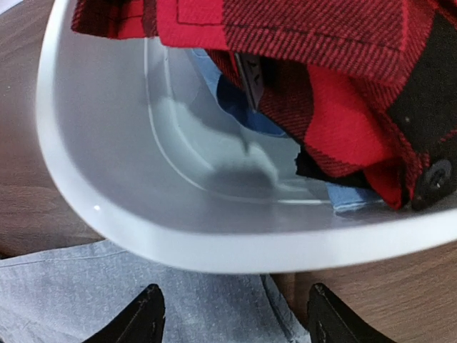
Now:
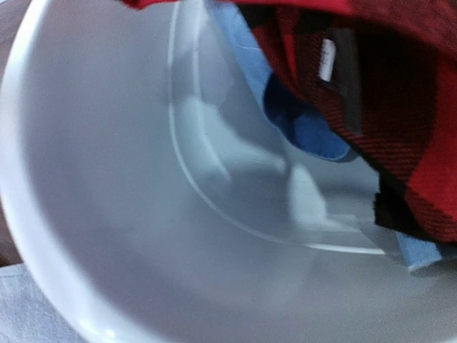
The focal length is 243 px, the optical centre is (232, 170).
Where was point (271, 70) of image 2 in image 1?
[220, 72]
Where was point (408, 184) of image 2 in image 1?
[304, 140]
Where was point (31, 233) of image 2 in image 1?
[73, 183]
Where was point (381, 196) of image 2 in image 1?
[300, 154]
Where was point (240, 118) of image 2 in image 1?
[204, 111]
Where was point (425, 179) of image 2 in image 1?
[314, 135]
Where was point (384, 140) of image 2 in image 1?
[287, 114]
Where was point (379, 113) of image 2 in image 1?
[283, 96]
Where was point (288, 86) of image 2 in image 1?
[234, 83]
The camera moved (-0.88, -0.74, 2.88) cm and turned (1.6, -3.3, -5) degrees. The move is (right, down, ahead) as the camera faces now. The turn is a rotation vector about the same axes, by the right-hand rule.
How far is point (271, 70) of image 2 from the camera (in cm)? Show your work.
Match in image 1: (220, 72)
Lens distortion: too large to triangulate
Depth ≈ 7.9 cm
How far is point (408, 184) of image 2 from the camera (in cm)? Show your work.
Match in image 1: (304, 140)
Lens distortion: too large to triangulate
Depth ≈ 3.9 cm
